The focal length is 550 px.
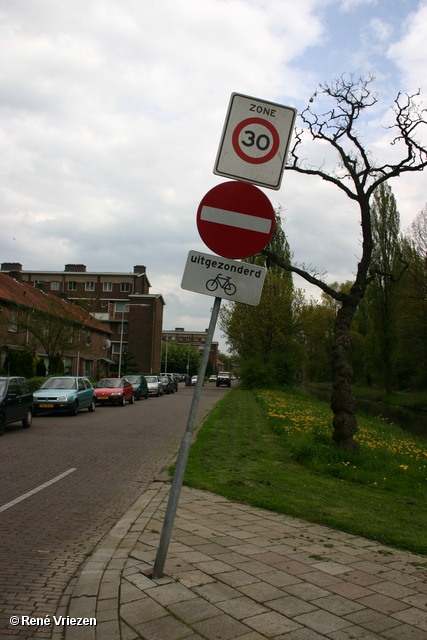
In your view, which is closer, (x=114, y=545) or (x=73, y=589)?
(x=73, y=589)

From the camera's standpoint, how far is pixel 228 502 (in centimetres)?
675

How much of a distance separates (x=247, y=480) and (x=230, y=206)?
494cm

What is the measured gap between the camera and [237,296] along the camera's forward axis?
4164mm

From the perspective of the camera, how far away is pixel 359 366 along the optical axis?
6278 cm

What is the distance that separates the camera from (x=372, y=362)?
157ft

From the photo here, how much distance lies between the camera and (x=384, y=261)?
145 ft

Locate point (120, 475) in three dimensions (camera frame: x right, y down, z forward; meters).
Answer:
(-1.54, 2.58, 9.03)

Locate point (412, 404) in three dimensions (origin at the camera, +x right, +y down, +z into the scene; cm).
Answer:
(1375, 584, 3766)

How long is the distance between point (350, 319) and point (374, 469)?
120 inches

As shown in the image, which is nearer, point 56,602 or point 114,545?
point 56,602

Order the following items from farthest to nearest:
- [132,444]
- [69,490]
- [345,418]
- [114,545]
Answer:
1. [132,444]
2. [345,418]
3. [69,490]
4. [114,545]

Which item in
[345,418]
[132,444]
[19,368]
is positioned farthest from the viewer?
[19,368]

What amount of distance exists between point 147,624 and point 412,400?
3863 cm

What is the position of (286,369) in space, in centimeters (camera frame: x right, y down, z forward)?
(562, 381, 4200)

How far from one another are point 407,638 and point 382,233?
148 feet

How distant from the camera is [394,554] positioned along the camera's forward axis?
480 centimetres

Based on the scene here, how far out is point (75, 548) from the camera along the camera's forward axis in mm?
5086

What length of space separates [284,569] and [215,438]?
28.5ft

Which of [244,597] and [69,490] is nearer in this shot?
[244,597]

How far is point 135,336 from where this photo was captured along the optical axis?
7038cm

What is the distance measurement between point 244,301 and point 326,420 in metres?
13.3

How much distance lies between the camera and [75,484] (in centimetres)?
818
